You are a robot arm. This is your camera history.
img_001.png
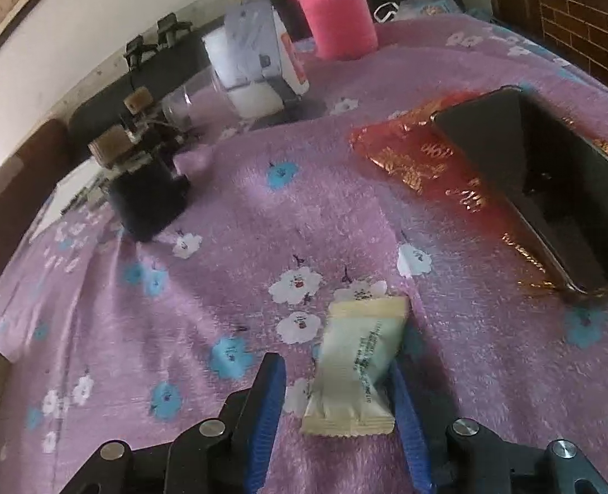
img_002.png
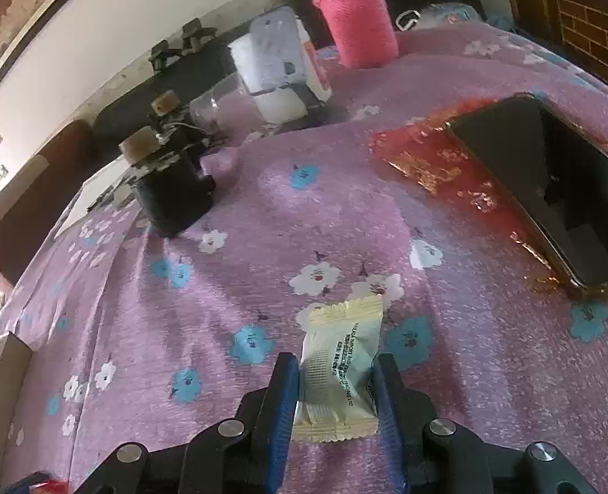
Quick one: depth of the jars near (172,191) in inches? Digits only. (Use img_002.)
10.4
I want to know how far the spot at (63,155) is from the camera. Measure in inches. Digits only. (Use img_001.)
57.3
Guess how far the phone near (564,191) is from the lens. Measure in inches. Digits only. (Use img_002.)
5.3
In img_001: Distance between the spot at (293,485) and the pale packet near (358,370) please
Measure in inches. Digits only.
2.0
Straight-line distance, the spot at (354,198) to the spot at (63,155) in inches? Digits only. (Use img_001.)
74.4
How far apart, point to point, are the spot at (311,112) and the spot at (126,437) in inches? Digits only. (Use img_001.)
11.3
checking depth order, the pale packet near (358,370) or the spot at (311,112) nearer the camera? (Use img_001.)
pale packet near (358,370)
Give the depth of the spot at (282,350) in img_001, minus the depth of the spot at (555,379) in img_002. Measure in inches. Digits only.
2.2
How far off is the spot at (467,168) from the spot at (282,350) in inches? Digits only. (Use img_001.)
5.3
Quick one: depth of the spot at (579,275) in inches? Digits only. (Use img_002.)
4.3
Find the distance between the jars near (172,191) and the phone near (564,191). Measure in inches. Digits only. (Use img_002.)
10.6
